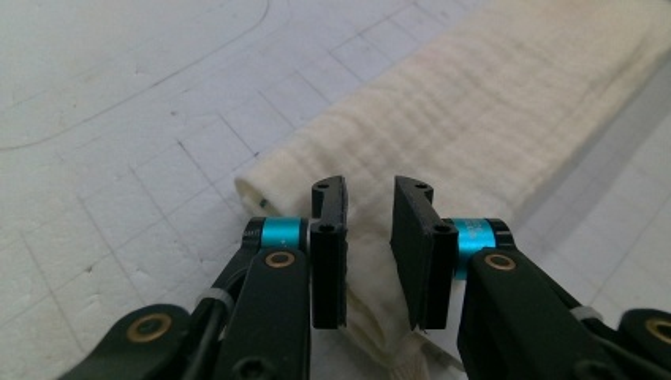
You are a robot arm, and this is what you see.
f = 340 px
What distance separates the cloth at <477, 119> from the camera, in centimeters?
About 13.1 centimeters
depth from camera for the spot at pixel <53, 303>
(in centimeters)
About 10.7 centimeters
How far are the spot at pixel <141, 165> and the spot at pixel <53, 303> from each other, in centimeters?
About 5.2 centimeters
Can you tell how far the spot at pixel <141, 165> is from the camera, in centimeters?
About 12.9 centimeters
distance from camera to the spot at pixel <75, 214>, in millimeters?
About 119 millimeters
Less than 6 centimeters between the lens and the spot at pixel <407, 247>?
No
